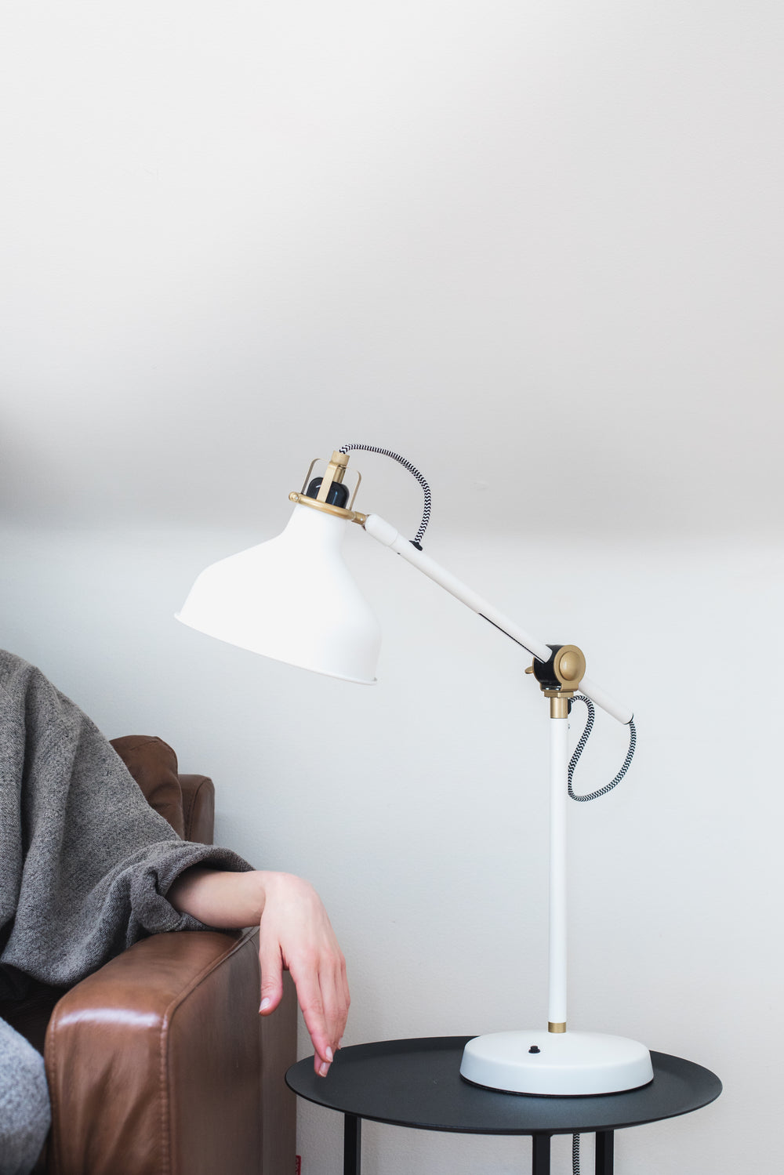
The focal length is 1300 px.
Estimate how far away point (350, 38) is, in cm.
106.1
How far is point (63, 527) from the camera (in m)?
1.56
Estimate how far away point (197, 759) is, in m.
1.50
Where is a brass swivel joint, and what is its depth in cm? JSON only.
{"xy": [560, 677], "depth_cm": 109.6}
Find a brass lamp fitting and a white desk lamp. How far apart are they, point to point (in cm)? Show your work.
Brass lamp fitting: at (328, 490), depth: about 94.2 cm
White desk lamp: at (347, 647), depth: about 90.4 cm
Difference across the image: about 11.4 cm
Depth difference = 94.2 - 90.4 = 3.8 cm
Distance = sqrt(difference across the image^2 + depth difference^2) = sqrt(11.4^2 + 3.8^2) = 12.0 cm
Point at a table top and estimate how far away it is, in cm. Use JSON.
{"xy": [480, 1111], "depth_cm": 98.9}
